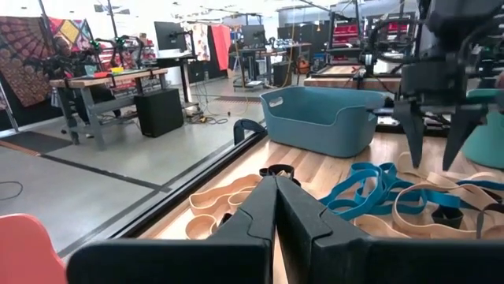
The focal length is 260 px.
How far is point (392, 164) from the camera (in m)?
0.479
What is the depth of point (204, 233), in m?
0.345
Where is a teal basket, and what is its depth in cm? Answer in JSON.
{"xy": [343, 125], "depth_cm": 54.9}
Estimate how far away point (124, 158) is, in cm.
294.9
